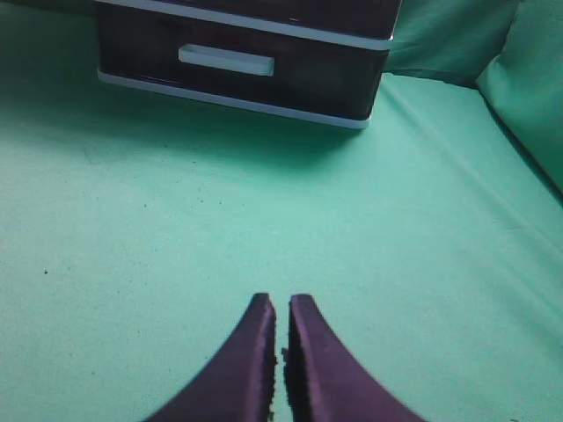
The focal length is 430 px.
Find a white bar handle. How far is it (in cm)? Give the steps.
Location: (194, 54)
Endpoints: (178, 51), (273, 68)
Apparent span = √((273 - 178)² + (68 - 51)²) = 97 px
Actual span ≈ 9.9 cm
Distance from the camera = focal length · actual span / apparent span = 430 · 9.9 / 97 = 43.9 cm
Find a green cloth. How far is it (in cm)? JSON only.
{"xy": [521, 83], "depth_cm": 54.3}
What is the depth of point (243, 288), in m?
0.290
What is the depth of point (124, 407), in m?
0.221
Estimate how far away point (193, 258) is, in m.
0.306
